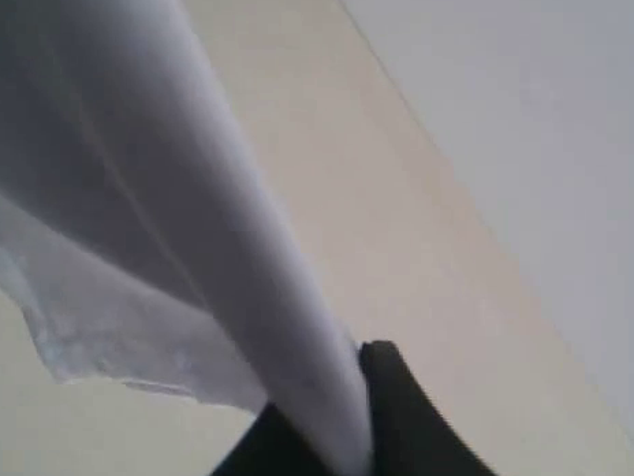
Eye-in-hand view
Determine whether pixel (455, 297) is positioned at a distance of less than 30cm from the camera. No.
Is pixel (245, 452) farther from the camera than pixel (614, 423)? No.
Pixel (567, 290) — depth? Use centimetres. Roughly 59.5cm.
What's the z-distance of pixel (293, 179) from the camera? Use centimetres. The camera is 52.7cm from pixel (293, 179).
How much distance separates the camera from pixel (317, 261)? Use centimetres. About 52.7cm from the camera.
